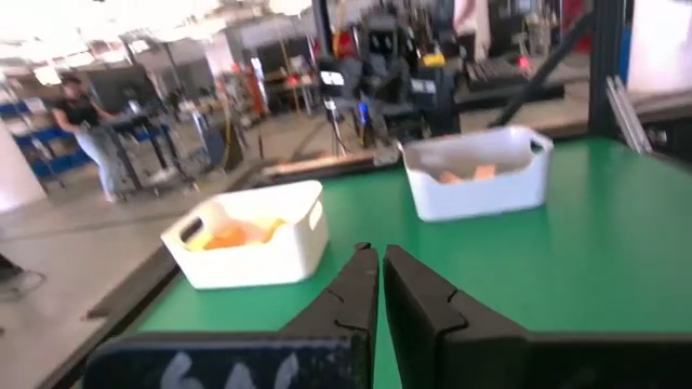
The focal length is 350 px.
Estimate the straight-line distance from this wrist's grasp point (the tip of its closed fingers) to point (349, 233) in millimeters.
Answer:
428

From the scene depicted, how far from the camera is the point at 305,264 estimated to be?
17.44 inches

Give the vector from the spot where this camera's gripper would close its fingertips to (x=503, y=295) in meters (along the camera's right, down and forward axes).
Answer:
(0.144, 0.079, 0.239)

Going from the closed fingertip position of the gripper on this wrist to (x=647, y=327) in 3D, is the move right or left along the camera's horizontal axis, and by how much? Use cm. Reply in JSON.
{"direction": "right", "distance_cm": 23.4}

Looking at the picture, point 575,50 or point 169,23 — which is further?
point 169,23

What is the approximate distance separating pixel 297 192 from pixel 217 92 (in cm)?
484.6

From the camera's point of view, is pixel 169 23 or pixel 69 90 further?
pixel 169 23

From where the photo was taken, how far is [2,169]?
4439 millimetres

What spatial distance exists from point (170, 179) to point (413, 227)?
486.5 centimetres

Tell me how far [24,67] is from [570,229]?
601.8 centimetres

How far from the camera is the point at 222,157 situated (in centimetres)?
448.5

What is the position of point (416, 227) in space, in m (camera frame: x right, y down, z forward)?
(0.098, 0.043, 0.509)

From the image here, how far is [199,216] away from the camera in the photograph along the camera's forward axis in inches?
21.25

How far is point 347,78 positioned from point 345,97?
0.028 metres

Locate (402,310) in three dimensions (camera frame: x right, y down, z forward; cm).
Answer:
(1.2, 2.6, 8.0)

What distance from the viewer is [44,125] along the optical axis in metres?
4.482

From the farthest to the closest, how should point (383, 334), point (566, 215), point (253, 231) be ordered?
point (253, 231)
point (566, 215)
point (383, 334)

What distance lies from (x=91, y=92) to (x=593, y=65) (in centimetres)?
444.5

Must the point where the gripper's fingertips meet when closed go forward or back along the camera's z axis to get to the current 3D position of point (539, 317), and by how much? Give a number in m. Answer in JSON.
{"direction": "forward", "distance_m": 0.207}

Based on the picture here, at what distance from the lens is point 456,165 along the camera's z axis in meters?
0.626

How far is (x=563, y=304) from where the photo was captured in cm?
32.3

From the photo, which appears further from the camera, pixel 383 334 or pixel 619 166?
pixel 619 166

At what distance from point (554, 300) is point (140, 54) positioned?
17.851ft

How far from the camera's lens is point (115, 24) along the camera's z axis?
433.0 centimetres

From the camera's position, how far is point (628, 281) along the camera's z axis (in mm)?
330

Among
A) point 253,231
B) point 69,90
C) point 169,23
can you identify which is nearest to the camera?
point 253,231

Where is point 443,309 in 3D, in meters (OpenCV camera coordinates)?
(0.018, 0.021, 0.065)
